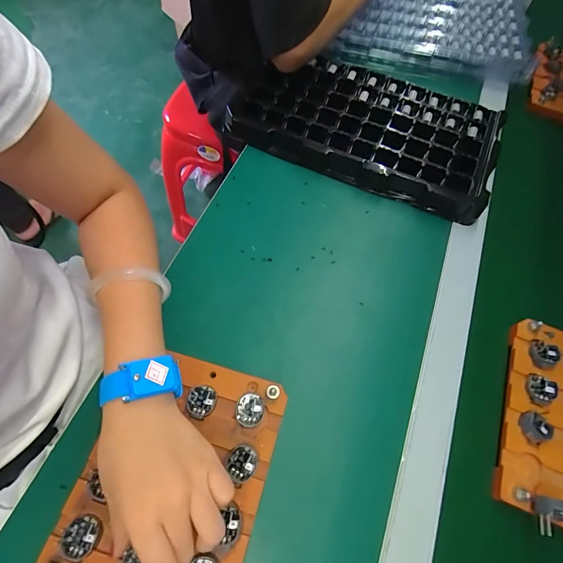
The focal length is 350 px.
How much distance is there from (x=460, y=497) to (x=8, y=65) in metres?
0.556

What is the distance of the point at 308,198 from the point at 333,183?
4.6 centimetres

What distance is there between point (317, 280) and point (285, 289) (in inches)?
1.57

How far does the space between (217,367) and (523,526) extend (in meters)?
0.369

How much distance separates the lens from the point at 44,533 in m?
0.296

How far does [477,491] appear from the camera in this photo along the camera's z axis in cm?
40.5

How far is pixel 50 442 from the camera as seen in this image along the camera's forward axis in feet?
1.043

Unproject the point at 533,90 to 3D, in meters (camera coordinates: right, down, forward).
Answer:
(0.416, -0.315, 0.576)

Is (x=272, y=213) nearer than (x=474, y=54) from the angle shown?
Yes

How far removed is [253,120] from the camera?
0.479m

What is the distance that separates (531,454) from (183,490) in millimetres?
314

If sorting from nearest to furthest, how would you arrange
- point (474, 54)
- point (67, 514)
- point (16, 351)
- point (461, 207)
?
point (16, 351) → point (67, 514) → point (461, 207) → point (474, 54)

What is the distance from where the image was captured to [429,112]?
20.02 inches

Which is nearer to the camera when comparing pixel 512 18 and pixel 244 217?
pixel 244 217

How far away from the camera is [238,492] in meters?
0.298

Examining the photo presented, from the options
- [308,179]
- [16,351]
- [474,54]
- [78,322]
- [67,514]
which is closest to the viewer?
[16,351]

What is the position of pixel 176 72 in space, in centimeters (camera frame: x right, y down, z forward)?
(-41.1, -82.1, 139.8)

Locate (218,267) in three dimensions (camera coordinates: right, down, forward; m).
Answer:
(-0.073, -0.017, 0.416)

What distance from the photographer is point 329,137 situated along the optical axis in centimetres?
47.9

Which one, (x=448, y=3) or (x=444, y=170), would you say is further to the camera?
(x=448, y=3)

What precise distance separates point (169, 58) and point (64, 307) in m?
1.452

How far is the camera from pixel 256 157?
1.631ft

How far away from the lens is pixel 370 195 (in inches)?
18.40
